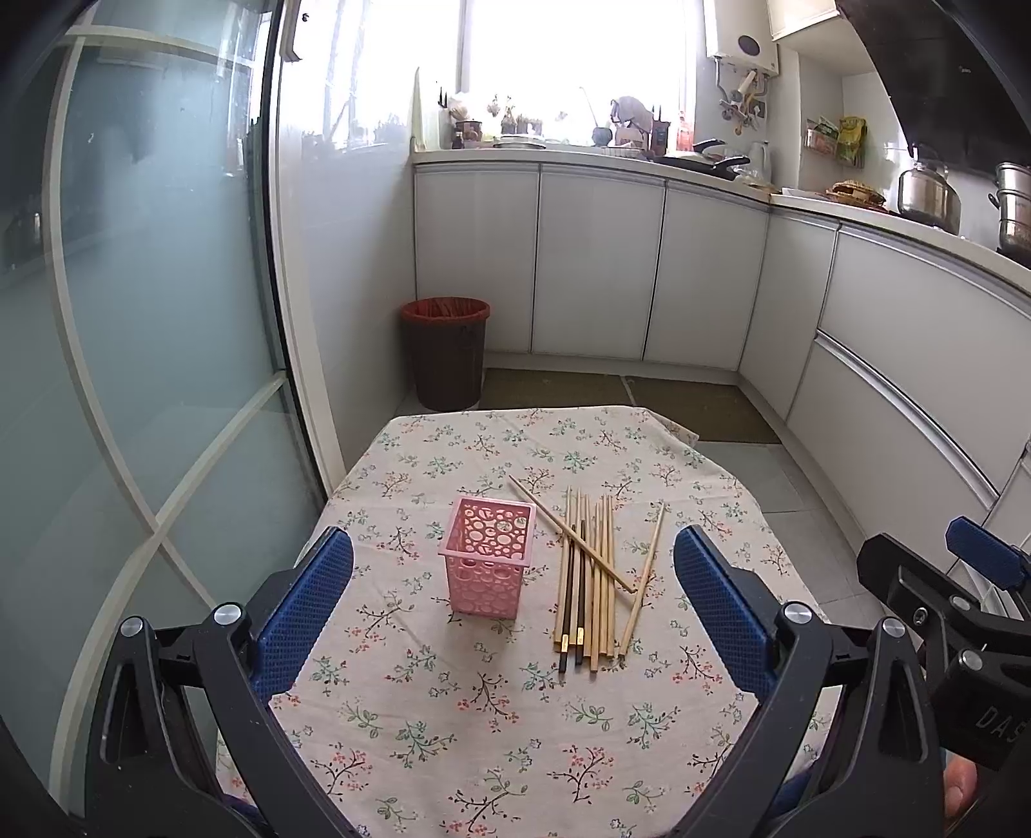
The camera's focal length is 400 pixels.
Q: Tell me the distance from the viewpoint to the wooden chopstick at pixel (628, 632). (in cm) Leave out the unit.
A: 34.7
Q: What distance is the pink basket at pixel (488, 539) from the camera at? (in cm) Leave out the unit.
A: 39.7
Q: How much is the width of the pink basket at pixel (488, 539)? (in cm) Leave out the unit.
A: 7.6
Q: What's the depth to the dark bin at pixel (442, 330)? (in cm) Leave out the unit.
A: 104.7
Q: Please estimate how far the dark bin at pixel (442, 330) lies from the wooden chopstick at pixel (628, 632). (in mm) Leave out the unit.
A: 893
